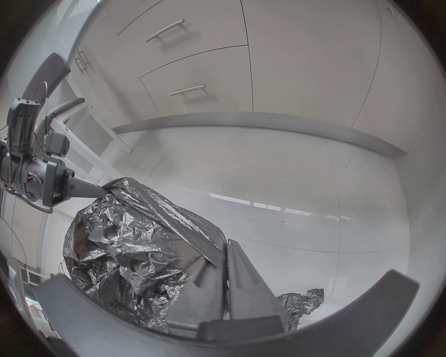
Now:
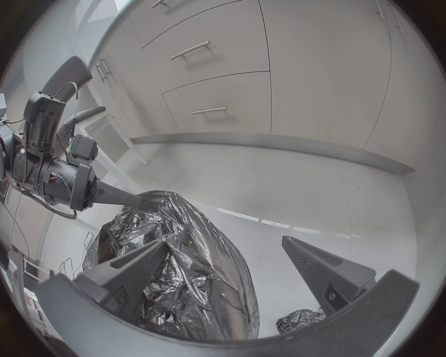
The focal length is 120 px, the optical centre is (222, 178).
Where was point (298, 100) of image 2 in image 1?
[280, 75]
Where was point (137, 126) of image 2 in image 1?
[118, 115]
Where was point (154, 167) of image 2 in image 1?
[138, 154]
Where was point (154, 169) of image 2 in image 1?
[137, 156]
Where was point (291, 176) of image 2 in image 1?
[276, 155]
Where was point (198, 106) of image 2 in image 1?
[176, 87]
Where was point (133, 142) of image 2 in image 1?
[116, 131]
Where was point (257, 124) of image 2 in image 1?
[238, 102]
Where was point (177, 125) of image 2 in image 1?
[157, 109]
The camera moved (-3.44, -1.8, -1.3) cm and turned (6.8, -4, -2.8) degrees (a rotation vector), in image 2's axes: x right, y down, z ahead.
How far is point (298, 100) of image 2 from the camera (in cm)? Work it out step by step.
In image 1: (280, 75)
Lens distortion: too large to triangulate
Depth ≈ 29.1 cm
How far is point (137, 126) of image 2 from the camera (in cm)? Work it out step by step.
In image 1: (118, 115)
Lens distortion: too large to triangulate
Depth ≈ 68.7 cm
